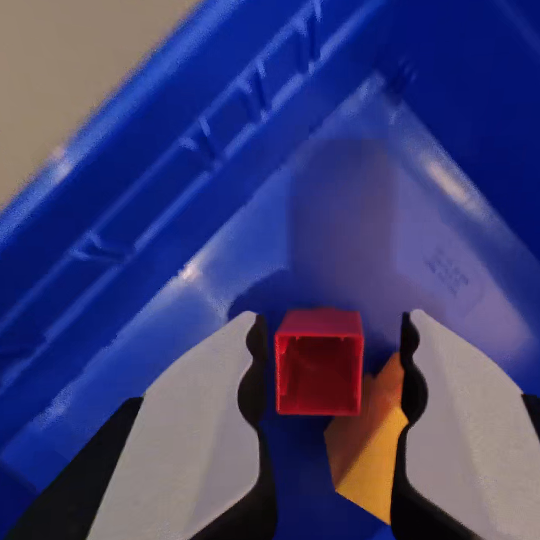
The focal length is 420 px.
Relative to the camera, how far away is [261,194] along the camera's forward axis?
210 millimetres

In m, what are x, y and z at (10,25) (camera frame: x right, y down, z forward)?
(-0.105, -0.099, 0.225)

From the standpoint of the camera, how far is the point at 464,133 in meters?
0.182

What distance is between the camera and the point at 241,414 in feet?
0.303

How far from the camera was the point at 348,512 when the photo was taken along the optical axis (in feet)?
0.655

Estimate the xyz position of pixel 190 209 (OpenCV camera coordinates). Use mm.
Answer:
(-26, -19, 171)

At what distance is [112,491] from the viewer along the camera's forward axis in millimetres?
72

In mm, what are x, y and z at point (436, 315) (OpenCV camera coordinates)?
(87, 25, 200)

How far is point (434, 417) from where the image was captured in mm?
79

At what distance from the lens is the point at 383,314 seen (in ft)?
0.664

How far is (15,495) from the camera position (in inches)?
8.02

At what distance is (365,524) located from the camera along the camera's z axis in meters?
0.198
